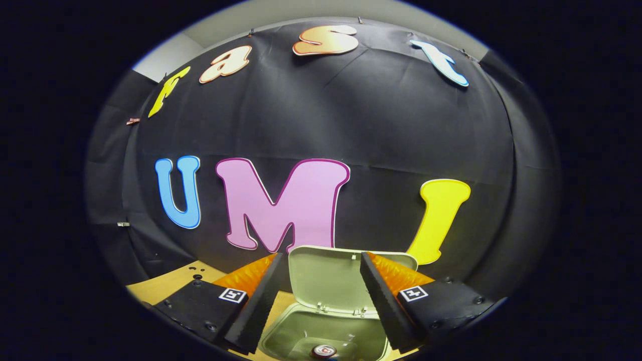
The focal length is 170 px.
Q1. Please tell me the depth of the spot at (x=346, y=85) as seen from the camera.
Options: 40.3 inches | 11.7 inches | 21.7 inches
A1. 11.7 inches

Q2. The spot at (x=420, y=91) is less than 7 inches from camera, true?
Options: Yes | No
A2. No

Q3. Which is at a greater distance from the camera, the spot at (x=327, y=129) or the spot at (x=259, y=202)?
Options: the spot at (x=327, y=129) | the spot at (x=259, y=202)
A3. the spot at (x=259, y=202)

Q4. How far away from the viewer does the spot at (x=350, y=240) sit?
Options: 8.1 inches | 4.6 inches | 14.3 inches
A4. 14.3 inches

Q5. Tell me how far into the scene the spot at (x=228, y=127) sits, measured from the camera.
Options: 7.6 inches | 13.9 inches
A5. 13.9 inches

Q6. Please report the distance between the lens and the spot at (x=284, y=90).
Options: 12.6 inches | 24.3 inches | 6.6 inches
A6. 12.6 inches

